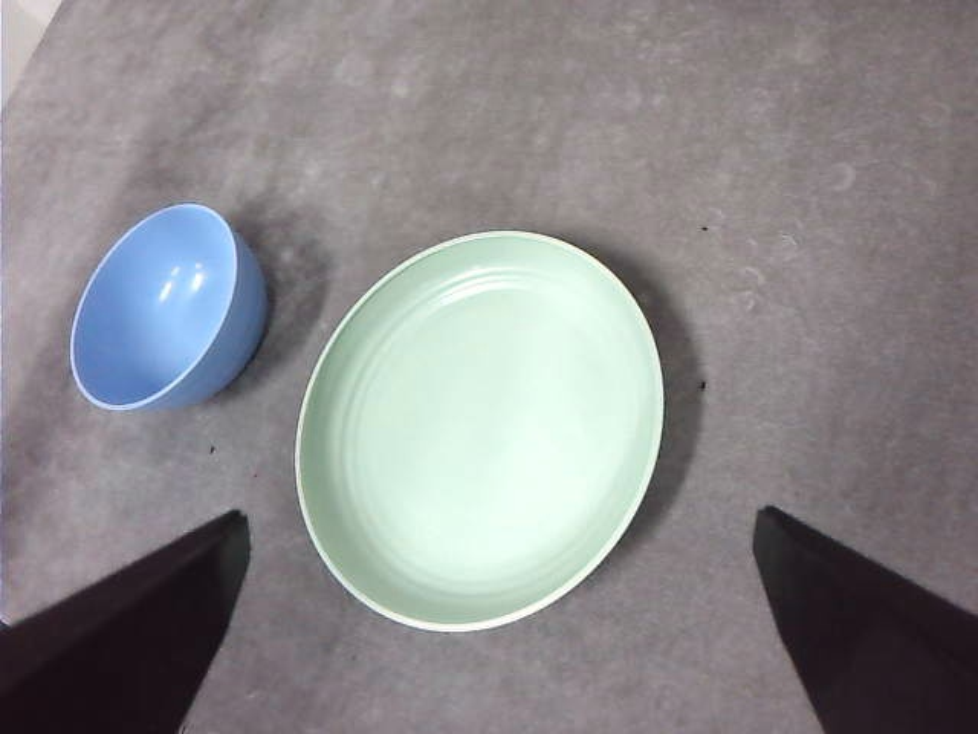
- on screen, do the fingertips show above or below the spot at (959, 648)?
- above
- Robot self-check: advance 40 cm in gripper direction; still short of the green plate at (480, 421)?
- no
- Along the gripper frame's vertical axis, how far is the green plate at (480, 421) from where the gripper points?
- 8.6 cm down
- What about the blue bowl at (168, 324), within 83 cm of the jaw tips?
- yes
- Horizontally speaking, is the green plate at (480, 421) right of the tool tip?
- no
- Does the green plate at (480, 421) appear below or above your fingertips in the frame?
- above
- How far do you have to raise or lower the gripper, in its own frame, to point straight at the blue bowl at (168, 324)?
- 7.3 cm down
